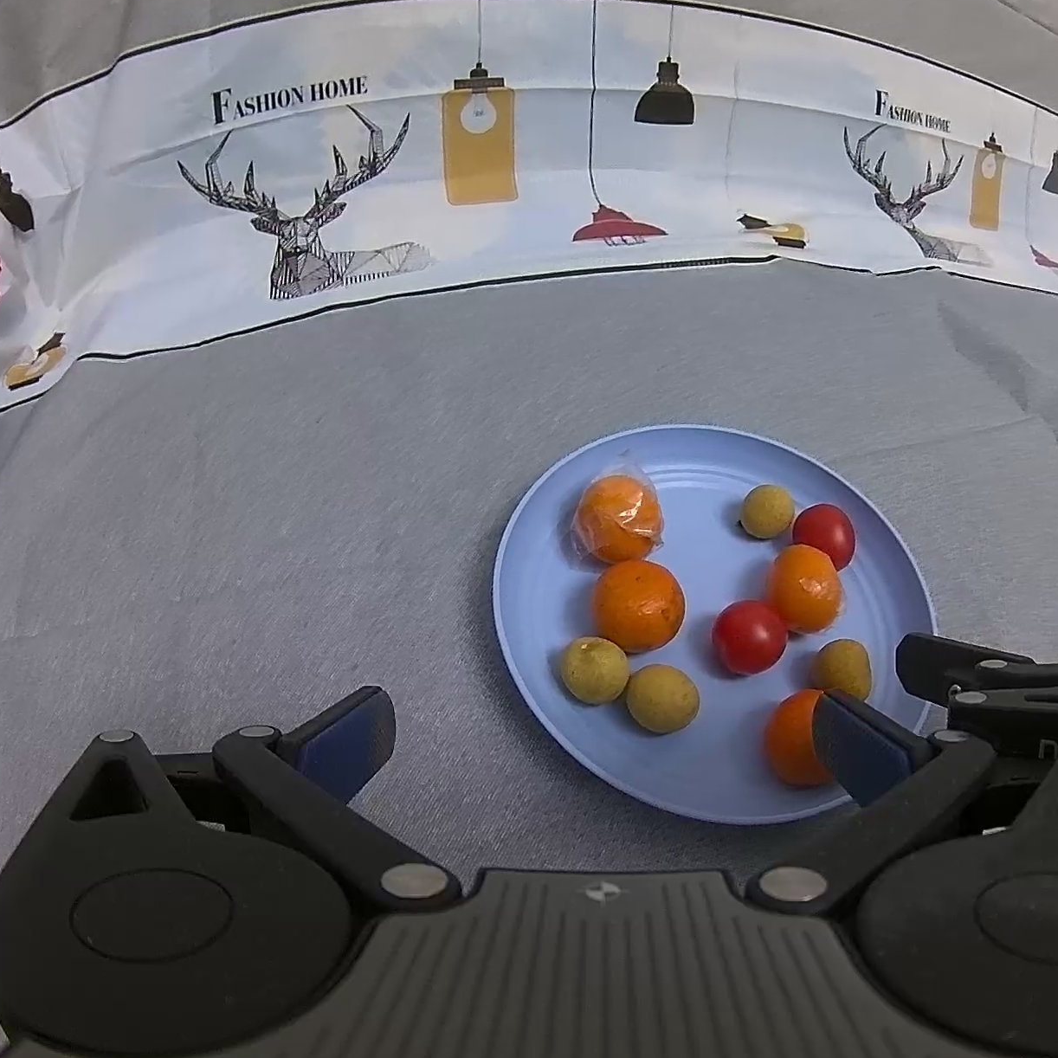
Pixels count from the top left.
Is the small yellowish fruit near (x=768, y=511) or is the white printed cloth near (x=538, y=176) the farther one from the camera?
the white printed cloth
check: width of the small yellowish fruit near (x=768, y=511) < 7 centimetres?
yes
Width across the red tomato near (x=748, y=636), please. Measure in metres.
0.031 metres wide.
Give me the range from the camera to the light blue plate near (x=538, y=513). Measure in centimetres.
Estimated at 28.7 centimetres.
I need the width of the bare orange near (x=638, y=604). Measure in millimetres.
38 millimetres
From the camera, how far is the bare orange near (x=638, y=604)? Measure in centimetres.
Close to 25.3 centimetres.
